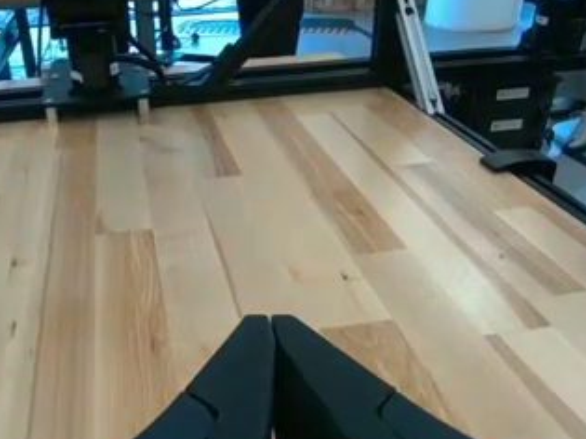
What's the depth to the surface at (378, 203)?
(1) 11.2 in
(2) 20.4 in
(2)

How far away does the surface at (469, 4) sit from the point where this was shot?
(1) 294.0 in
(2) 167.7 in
(2)

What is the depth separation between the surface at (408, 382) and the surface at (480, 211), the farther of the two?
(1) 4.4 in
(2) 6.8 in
(2)

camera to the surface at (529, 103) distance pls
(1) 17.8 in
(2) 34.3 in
(2)

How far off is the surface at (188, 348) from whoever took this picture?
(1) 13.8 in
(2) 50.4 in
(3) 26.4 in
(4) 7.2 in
(1)

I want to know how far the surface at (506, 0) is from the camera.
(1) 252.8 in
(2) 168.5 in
(2)

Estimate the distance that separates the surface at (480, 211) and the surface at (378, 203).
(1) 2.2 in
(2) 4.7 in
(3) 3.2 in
(3)

